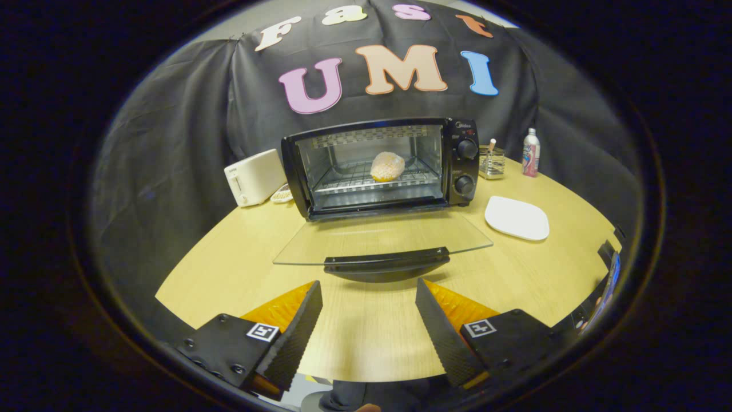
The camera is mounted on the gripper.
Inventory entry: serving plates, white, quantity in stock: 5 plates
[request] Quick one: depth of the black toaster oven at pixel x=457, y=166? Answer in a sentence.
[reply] The black toaster oven at pixel x=457, y=166 appears at a camera distance of 11.4 inches.
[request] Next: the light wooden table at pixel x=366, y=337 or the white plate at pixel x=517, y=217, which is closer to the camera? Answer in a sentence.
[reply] In this photo, of the light wooden table at pixel x=366, y=337 and the white plate at pixel x=517, y=217, the one closer to the camera is the light wooden table.
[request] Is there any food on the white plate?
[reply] No, it's empty.
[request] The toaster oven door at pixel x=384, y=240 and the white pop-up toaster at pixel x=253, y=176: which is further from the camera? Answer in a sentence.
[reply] Ranking the toaster oven door at pixel x=384, y=240 and the white pop-up toaster at pixel x=253, y=176 by depth, the farther comes out as the white pop-up toaster.
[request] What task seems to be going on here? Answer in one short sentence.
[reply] The gripper seems to be putting a piece of bread into an oven or taking it out.
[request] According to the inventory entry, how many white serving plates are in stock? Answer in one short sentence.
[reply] There are 5 plates in stock.
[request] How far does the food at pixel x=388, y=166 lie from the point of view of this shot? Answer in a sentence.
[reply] The camera is separated from the food at pixel x=388, y=166 by 12.4 inches.
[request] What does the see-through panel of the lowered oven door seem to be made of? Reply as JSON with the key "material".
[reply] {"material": "glass"}
